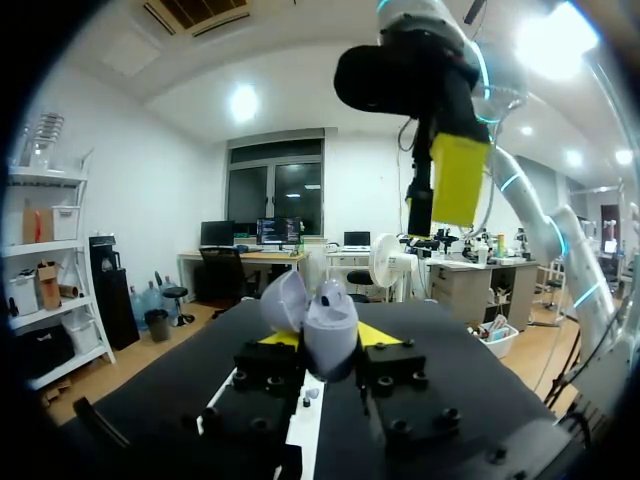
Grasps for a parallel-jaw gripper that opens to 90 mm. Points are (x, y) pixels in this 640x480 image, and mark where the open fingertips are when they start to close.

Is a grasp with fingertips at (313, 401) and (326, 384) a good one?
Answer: No

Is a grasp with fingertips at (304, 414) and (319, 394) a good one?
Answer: Yes

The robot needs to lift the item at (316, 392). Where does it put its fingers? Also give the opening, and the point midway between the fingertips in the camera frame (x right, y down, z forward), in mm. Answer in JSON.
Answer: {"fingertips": [[305, 416], [322, 394]], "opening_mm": 53, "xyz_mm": [-20, 219, 226]}

